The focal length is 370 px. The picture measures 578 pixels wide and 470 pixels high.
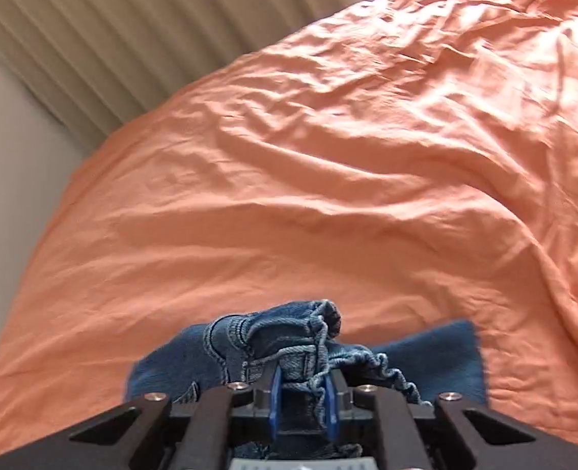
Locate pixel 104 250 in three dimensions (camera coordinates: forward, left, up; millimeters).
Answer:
(640, 339, -21)

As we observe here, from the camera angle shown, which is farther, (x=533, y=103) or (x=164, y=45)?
(x=164, y=45)

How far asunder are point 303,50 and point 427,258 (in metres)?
0.63

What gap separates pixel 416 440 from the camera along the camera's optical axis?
6.3 cm

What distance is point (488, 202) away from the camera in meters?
0.30

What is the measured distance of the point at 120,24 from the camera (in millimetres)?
1255

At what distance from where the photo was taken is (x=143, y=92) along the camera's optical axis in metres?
1.50

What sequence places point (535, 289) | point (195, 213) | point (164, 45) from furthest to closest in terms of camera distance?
point (164, 45), point (195, 213), point (535, 289)

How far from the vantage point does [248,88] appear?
76.8 centimetres

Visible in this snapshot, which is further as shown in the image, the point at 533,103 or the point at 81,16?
the point at 81,16

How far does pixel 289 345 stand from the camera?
0.14 meters

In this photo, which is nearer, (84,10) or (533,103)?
(533,103)

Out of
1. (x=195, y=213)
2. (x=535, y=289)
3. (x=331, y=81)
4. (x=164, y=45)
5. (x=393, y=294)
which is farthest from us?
(x=164, y=45)

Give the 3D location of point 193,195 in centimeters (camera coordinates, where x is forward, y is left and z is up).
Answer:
(58.4, 15.0, 6.3)

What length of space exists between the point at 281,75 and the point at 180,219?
38.2 centimetres

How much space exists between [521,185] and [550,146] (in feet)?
0.18

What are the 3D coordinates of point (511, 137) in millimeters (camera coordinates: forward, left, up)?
(338, -228, 107)

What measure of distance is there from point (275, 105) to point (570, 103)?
1.547 ft

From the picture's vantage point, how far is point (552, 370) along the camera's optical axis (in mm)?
207

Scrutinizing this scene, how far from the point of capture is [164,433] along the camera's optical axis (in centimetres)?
7.3

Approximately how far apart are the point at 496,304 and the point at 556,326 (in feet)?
0.18

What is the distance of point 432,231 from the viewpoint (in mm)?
319

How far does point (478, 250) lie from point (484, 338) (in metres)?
0.08
